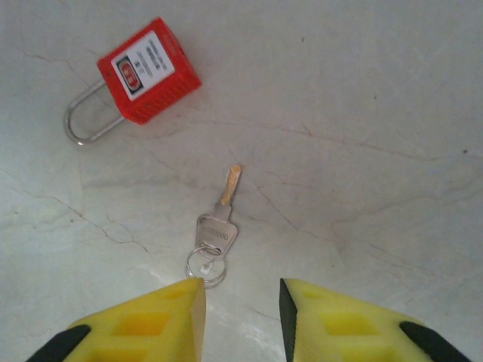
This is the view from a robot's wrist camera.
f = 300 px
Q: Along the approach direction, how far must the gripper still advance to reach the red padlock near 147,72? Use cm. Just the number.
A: 10.0
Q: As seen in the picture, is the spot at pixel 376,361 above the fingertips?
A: no
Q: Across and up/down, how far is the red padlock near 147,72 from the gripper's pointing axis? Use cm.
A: left by 5.0 and up by 5.6
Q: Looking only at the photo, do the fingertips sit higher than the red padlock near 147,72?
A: no
